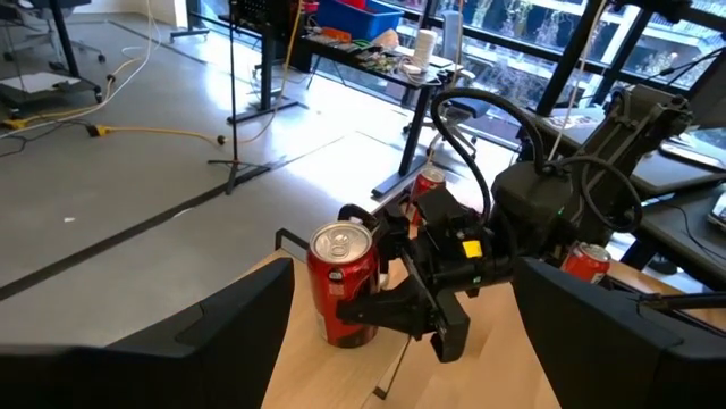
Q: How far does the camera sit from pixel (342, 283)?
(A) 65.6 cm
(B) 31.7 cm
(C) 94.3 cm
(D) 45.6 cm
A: B
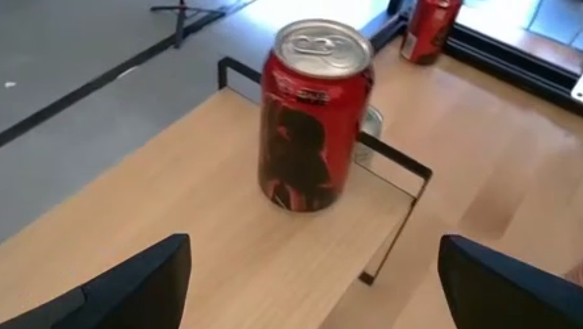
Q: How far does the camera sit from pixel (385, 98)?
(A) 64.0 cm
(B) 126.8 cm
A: A
